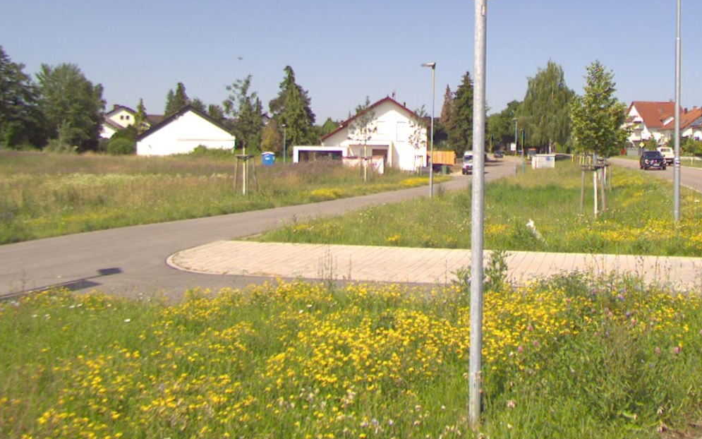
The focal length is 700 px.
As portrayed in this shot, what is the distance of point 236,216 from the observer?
19195 millimetres

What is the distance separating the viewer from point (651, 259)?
34.0 feet

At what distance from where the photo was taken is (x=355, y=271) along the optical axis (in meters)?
10.1

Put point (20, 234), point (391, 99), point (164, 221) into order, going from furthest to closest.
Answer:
point (391, 99), point (164, 221), point (20, 234)

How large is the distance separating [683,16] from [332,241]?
28.7 ft

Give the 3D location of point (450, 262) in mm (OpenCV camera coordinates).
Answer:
(1518, 625, 10595)

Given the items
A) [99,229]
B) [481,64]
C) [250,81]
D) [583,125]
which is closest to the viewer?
[481,64]

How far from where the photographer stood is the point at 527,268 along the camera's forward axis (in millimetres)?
9899

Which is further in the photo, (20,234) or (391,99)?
(391,99)

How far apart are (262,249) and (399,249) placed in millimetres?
2333

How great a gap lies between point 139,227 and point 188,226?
1.03 m

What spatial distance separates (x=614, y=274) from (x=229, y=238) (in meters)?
7.21

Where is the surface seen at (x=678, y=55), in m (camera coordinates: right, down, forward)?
(6.95, -3.33, 14.10)

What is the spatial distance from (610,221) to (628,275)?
16.0ft

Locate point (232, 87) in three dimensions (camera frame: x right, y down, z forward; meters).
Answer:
(-4.42, -4.78, 26.52)

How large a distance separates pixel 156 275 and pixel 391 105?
7038cm

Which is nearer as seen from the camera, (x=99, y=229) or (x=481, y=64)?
(x=481, y=64)

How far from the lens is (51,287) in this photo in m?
9.72

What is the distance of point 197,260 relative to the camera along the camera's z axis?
1139 cm

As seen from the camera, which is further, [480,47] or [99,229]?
[99,229]

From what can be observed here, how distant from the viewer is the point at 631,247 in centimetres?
1127

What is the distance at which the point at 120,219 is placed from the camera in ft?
57.0

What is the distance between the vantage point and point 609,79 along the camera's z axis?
19.2m
